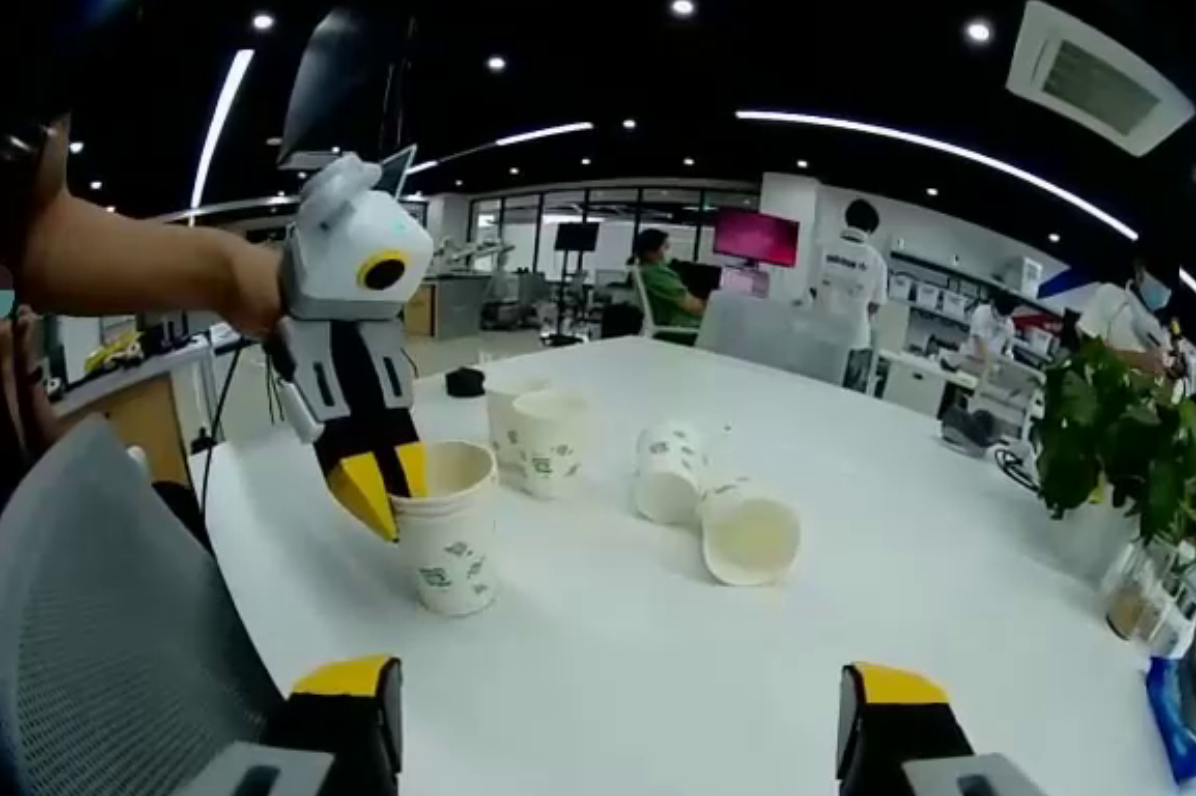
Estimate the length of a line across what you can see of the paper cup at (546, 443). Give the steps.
Physical size ≈ 5.8 cm
Edges: (521, 443), (585, 443)
Apparent size = 585 - 521 = 64 px
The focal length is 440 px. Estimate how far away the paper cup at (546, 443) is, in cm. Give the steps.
Depth = focal length * physical size / apparent size = 440 * 5.8 / 64 = 39.9 cm
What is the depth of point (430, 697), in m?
0.19
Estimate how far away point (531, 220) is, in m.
4.81
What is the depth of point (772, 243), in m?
2.67
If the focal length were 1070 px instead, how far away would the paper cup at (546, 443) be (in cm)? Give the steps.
Depth = focal length * physical size / apparent size = 1070 * 5.8 / 64 = 97.0 cm
